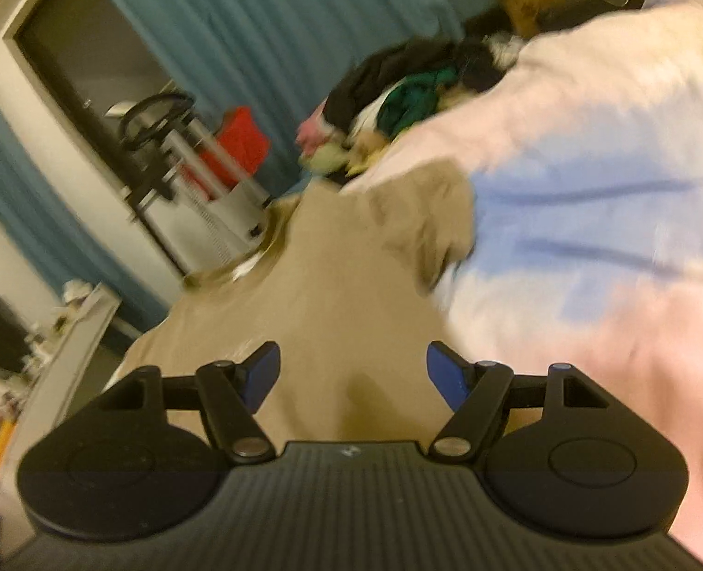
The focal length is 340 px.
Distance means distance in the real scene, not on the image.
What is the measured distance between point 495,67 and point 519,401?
1.08 metres

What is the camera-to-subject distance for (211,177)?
90.8 cm

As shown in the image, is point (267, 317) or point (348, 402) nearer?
point (348, 402)

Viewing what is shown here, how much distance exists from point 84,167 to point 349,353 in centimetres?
184.8

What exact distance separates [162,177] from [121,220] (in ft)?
1.23

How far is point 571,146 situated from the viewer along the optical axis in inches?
10.14

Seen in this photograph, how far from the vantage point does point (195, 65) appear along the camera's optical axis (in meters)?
1.10

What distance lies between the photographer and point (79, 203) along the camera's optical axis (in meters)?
1.39

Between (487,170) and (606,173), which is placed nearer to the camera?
(606,173)

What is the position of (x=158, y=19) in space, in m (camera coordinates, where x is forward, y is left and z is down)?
(0.935, 0.808, -1.084)

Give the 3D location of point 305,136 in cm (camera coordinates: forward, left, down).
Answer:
(117.3, 16.8, -54.4)

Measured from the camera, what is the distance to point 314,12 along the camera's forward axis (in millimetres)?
1072

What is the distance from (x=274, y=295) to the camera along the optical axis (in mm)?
392

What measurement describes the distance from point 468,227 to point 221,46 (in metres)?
1.37

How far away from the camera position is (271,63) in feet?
3.83

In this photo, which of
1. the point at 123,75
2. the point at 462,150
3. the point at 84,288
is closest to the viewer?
the point at 462,150

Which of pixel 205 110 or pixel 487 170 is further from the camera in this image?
pixel 205 110

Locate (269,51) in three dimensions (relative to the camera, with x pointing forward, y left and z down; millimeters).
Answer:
(1142, 338, -949)

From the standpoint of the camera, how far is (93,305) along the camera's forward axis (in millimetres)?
1362

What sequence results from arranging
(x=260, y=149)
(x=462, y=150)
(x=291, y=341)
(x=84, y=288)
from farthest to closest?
(x=84, y=288) > (x=260, y=149) > (x=462, y=150) > (x=291, y=341)

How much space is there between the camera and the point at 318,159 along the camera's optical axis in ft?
3.90

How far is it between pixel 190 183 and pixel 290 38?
741 millimetres

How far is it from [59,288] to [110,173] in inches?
29.31
